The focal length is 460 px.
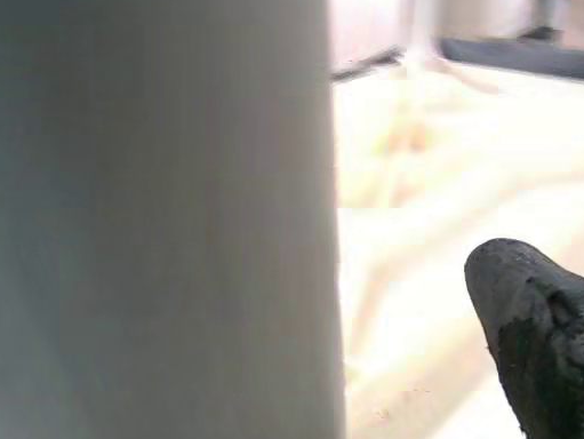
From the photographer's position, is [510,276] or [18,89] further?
[510,276]

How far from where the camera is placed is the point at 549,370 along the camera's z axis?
0.066m

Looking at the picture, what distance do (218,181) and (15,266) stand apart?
0.095 feet

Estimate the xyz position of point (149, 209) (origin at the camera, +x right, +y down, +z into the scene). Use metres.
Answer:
(-0.019, -0.001, 0.062)

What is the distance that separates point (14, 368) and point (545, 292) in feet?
0.269

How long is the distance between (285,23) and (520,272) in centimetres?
5.6

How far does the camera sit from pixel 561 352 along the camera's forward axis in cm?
6.4

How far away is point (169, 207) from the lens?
6.3cm

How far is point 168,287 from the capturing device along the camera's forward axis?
6.8 cm

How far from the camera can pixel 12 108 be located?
0.169 ft

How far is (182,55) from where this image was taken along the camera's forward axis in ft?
0.185

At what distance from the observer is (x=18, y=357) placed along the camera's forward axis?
0.067m

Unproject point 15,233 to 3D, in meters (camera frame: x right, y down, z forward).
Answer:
(-0.035, 0.002, 0.057)

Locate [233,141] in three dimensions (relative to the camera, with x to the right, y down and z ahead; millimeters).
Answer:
(-8, -11, 63)

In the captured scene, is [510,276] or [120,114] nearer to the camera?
[120,114]

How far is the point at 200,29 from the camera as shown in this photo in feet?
0.183

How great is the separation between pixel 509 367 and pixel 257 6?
6.6 centimetres

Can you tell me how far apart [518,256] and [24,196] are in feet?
0.264

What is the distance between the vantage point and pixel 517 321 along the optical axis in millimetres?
75
